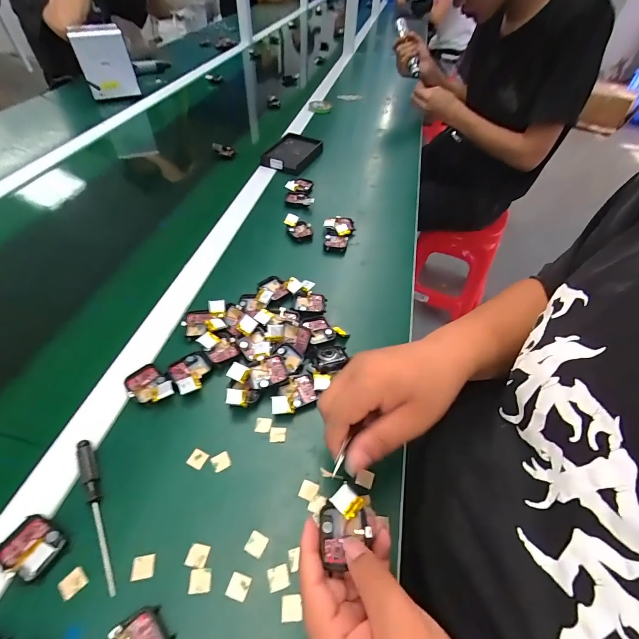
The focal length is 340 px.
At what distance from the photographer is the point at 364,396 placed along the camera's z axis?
25.5cm

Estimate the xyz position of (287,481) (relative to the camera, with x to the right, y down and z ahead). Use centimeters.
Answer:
(-3.0, 15.4, 31.9)

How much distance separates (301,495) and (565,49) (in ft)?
3.285

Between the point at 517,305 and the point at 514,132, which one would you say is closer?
the point at 517,305

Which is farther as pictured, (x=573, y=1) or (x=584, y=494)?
(x=573, y=1)

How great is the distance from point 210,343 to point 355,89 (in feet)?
4.825

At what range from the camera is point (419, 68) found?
95.6 centimetres

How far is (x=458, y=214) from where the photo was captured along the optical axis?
106.6cm

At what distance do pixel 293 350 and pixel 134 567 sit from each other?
24.1 centimetres

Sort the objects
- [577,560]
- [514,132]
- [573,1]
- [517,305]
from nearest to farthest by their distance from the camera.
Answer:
[577,560] → [517,305] → [573,1] → [514,132]

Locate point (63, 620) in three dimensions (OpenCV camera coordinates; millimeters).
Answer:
(-188, 222, 247)

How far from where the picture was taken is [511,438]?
28.1 centimetres

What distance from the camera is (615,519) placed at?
0.599 feet

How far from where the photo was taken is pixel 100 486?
30.2cm

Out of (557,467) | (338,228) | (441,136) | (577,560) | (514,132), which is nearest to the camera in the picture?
(577,560)

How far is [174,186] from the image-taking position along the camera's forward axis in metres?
1.589

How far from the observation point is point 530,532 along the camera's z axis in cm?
23.4

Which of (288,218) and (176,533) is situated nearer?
(176,533)

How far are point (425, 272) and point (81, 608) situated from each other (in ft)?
5.091

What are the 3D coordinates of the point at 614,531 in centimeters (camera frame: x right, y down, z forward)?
(16.0, 11.5, 18.2)

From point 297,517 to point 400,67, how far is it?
1076mm

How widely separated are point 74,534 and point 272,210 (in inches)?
19.39

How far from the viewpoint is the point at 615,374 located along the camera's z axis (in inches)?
8.08
